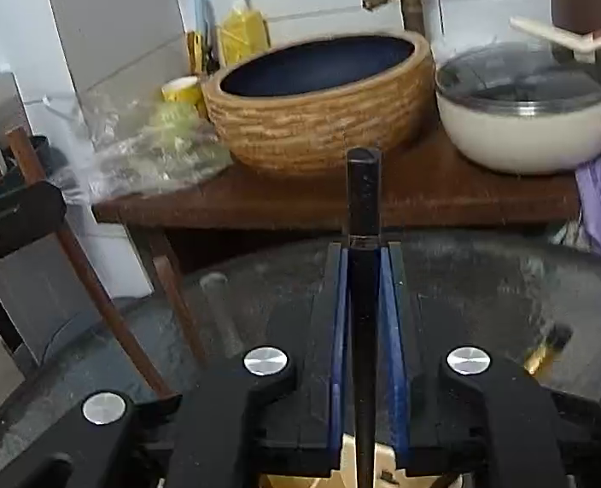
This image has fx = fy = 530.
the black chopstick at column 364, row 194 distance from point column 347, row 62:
902mm
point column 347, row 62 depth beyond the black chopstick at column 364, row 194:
836mm
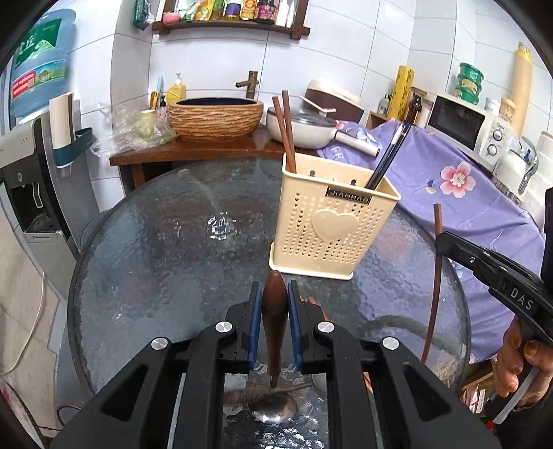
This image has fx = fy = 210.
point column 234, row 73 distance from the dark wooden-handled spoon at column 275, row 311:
1125mm
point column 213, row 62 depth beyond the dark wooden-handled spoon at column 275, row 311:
652mm
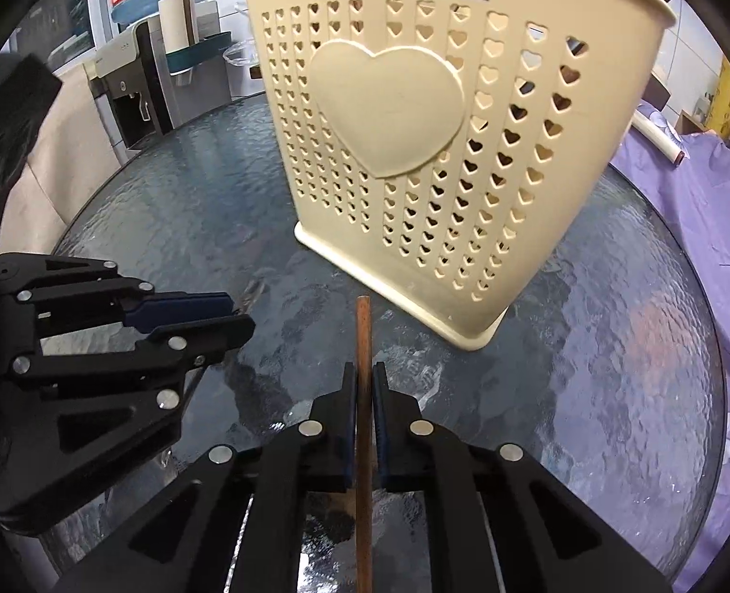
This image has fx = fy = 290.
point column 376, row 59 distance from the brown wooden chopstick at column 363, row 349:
112mm
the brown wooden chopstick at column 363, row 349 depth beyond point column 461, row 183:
47mm
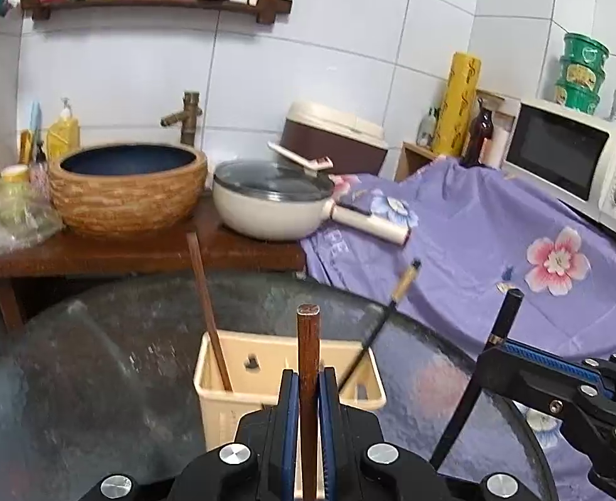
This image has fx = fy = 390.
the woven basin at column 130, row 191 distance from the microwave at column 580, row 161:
1024mm
